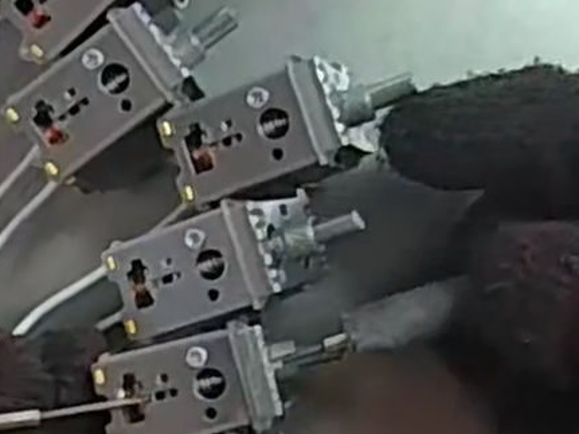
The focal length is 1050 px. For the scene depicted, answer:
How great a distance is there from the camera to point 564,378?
0.21 meters

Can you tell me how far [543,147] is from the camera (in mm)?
220

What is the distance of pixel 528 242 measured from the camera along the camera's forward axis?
0.697 ft

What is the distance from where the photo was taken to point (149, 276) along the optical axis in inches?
9.06

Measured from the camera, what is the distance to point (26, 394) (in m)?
0.22

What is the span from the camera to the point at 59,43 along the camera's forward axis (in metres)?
0.23

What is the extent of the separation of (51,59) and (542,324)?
0.387 ft

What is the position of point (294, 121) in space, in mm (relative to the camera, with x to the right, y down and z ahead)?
(1, -20, 224)

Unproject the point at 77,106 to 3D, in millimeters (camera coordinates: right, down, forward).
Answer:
(-47, -24, 230)

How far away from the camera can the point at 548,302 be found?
0.21 m

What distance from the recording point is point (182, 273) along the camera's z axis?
0.23 metres

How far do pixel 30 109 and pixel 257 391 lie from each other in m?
0.08

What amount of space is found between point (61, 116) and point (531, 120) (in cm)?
10.1

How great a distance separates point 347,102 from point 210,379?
0.223ft

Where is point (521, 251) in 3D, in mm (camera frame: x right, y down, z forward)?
(46, 7, 212)

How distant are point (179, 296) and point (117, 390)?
24mm

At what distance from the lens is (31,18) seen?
9.18 inches
